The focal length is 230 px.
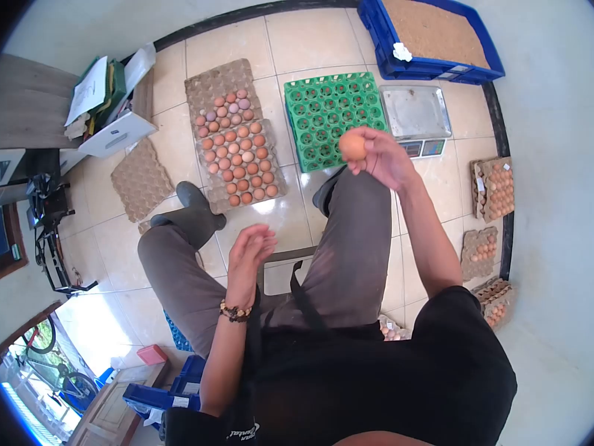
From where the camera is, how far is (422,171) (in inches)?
35.74

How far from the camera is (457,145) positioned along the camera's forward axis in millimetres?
900

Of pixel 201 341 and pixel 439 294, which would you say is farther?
pixel 201 341

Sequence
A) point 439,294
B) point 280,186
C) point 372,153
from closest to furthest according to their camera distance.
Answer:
1. point 439,294
2. point 372,153
3. point 280,186

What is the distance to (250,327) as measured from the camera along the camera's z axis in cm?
39.9

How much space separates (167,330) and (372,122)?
1345 millimetres

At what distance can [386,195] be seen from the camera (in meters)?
0.429

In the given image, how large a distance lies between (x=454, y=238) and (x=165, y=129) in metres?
1.513

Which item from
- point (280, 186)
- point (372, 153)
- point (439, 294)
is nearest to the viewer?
point (439, 294)

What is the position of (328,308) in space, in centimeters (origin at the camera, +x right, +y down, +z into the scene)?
(5.7, 15.6, 39.5)

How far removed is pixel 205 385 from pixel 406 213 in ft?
1.564

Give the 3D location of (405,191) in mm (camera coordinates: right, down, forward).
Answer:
(187, -54, 359)

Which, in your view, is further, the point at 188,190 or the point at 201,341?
the point at 188,190

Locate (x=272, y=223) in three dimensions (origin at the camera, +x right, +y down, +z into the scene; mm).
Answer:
(-101, 2, 935)

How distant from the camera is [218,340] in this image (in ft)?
1.091

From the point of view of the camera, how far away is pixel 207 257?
3.131ft

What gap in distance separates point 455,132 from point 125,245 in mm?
1838

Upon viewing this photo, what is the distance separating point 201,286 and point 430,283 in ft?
1.480

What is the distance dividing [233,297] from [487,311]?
1.300 meters

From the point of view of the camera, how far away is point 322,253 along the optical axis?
1.478 feet

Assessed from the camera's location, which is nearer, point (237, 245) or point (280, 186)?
point (237, 245)

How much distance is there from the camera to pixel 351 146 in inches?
12.70

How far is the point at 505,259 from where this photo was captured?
985 millimetres
